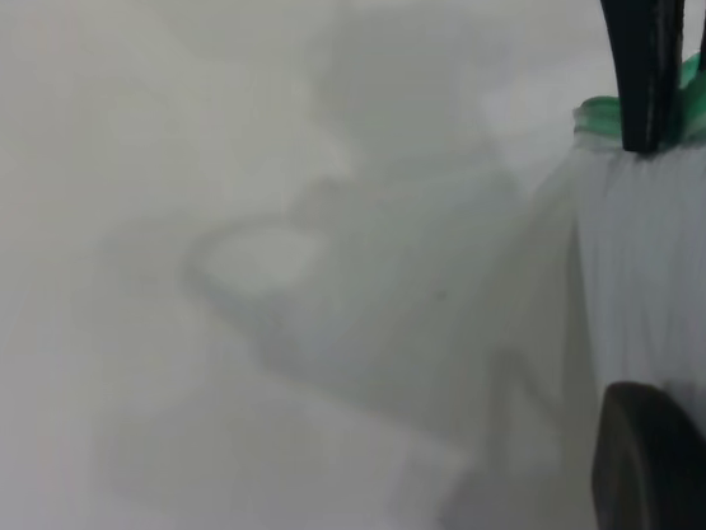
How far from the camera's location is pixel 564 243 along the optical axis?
1.043 feet

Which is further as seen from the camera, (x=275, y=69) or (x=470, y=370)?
(x=275, y=69)

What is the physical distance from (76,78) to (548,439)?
264mm

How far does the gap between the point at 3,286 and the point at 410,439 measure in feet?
0.55

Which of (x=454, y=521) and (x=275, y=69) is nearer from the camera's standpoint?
(x=454, y=521)

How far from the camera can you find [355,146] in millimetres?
347

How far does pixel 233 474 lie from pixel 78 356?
0.08 m

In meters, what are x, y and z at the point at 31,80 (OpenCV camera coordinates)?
(-0.148, -0.085, 0.367)

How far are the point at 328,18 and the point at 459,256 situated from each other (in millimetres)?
152

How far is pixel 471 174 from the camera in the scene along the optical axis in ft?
1.11

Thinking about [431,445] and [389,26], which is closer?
[431,445]

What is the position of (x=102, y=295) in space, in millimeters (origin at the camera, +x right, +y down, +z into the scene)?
(-97, 12, 307)

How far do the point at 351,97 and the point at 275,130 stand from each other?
0.04 metres

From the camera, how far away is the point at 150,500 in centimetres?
26.5

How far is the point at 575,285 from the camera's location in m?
0.31

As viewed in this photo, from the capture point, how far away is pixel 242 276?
0.31m

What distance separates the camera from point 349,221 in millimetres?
325

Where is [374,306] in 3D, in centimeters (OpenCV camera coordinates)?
(0.8, 1.6, 30.4)

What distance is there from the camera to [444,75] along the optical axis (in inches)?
14.54

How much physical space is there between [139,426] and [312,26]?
21.4 cm

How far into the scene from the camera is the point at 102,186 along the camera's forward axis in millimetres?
335
